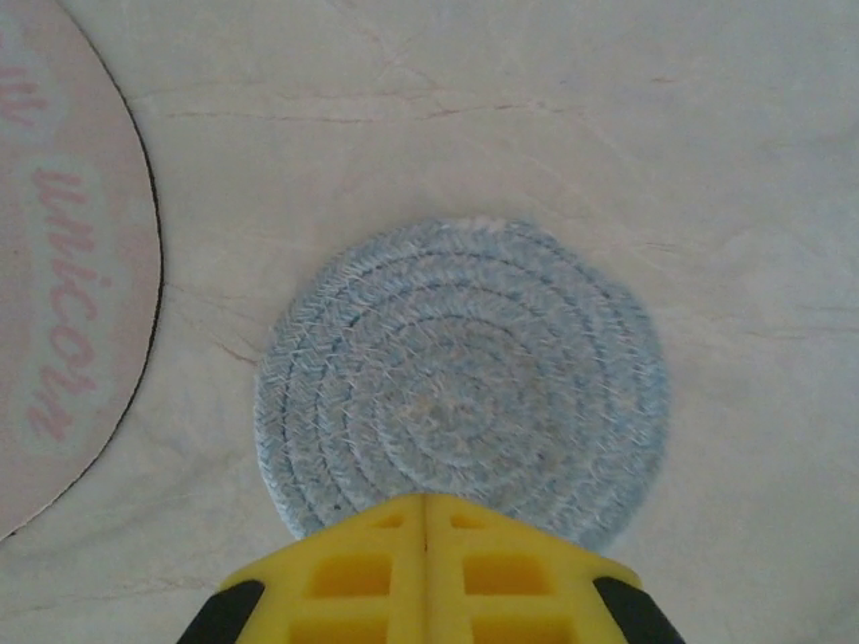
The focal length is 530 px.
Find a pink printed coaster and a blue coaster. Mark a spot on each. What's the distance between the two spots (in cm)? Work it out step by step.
Pink printed coaster: at (54, 269), depth: about 13.6 cm
Blue coaster: at (463, 383), depth: about 14.2 cm
Gap across the image: about 11.1 cm
Depth gap = 14.2 - 13.6 = 0.6 cm
Total distance = sqrt(gap across the image^2 + depth gap^2) = sqrt(11.1^2 + 0.6^2) = 11.1 cm
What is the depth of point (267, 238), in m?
0.14
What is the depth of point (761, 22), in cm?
14.3
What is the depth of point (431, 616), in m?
0.06
